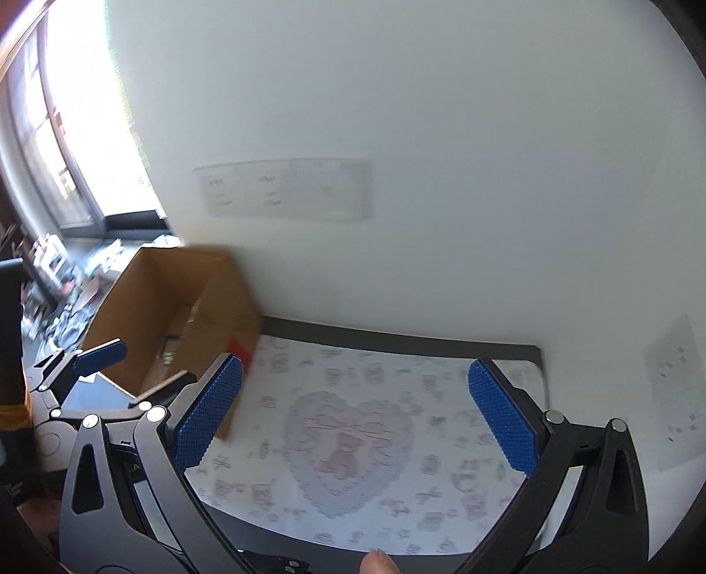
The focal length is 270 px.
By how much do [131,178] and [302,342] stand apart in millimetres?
746

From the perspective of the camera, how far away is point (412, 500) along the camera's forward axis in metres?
0.330

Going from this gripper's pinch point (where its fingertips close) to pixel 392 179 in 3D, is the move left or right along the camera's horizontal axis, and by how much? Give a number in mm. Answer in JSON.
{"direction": "right", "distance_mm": 45}

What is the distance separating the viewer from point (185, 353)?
317 mm

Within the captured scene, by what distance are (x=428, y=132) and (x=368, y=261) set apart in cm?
21.3

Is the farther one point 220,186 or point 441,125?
point 220,186

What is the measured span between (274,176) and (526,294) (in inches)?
16.57

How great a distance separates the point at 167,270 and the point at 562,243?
0.734 metres

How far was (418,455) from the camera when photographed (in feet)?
1.248

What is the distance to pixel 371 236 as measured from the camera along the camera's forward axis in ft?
1.208

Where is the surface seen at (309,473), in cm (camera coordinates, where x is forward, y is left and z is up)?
(36.8, 7.1, -31.7)

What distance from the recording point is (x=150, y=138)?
289 mm

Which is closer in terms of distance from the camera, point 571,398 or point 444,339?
point 571,398

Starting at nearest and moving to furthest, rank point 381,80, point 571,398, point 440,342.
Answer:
point 381,80 → point 571,398 → point 440,342

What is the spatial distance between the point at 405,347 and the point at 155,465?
51.0cm

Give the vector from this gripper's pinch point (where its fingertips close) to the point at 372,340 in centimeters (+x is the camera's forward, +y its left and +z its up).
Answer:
(40.6, -3.9, -7.7)

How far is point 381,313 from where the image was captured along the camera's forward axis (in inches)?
19.66

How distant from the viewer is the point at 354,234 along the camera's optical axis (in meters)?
0.371

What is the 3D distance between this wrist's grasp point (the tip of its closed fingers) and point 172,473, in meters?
0.099

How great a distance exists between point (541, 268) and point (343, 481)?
0.461 metres

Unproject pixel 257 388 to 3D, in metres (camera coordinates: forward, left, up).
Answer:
(0.471, 0.183, -0.200)

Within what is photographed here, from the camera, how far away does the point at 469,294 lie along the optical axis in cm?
40.9

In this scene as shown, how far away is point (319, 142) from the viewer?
275 mm

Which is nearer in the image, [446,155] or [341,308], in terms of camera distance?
[446,155]

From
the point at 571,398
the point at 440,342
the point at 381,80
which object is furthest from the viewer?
the point at 440,342

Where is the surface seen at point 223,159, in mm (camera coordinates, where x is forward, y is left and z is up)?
(307, 174, 167)

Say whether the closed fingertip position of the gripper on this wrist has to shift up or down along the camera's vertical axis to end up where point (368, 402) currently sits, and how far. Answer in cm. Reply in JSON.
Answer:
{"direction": "down", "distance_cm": 17.6}
